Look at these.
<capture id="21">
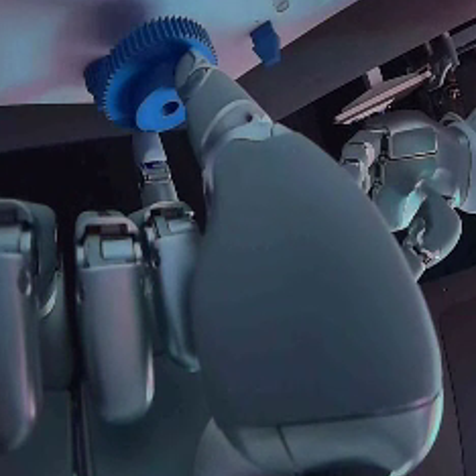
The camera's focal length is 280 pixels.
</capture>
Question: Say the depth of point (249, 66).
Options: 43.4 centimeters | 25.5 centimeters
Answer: 25.5 centimeters

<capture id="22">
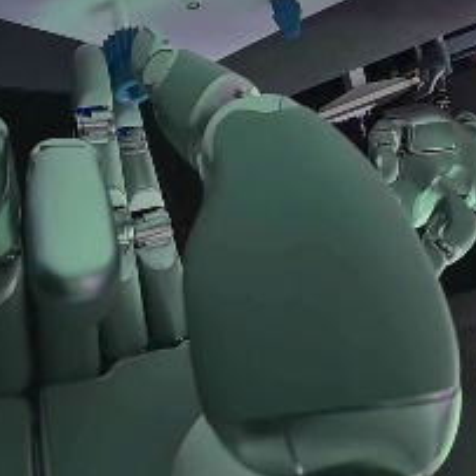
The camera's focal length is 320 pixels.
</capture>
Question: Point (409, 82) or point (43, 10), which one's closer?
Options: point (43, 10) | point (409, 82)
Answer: point (43, 10)

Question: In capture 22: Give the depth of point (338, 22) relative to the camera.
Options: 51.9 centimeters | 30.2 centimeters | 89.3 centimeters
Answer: 30.2 centimeters

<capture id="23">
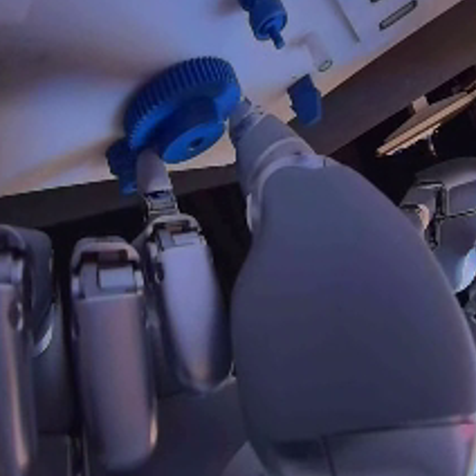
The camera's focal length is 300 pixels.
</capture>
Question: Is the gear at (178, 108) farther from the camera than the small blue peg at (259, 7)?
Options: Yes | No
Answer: Yes

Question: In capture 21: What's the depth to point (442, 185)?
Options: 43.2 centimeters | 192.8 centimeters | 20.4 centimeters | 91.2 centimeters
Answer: 20.4 centimeters

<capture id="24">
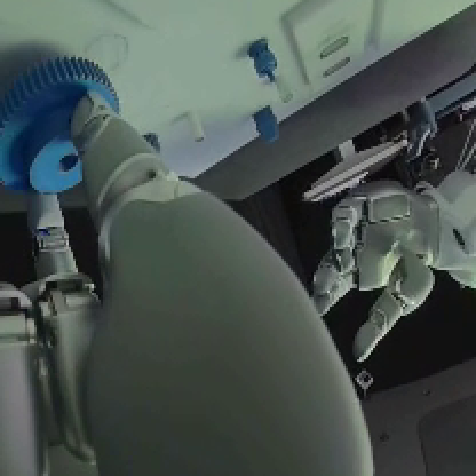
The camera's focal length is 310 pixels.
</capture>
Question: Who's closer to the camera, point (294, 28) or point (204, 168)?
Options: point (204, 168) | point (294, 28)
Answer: point (294, 28)

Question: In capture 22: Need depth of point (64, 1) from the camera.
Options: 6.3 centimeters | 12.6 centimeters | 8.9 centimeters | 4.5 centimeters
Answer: 12.6 centimeters

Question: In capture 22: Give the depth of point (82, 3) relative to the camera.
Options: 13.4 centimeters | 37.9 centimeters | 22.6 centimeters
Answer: 13.4 centimeters

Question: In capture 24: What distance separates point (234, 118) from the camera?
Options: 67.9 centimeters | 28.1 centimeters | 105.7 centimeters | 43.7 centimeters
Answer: 28.1 centimeters

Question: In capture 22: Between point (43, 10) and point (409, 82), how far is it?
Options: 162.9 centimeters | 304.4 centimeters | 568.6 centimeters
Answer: 162.9 centimeters

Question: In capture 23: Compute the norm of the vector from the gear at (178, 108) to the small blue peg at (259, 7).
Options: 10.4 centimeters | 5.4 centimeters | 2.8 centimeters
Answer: 5.4 centimeters

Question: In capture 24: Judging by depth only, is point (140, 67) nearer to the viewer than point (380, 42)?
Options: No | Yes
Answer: Yes

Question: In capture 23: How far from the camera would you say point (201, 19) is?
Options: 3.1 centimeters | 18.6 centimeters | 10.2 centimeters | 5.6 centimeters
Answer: 10.2 centimeters

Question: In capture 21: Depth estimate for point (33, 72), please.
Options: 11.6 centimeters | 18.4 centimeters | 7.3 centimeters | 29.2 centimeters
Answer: 11.6 centimeters

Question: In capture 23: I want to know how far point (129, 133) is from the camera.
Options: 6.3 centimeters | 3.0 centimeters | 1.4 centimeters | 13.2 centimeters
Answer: 13.2 centimeters

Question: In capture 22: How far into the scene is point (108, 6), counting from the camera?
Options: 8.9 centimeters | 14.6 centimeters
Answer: 14.6 centimeters

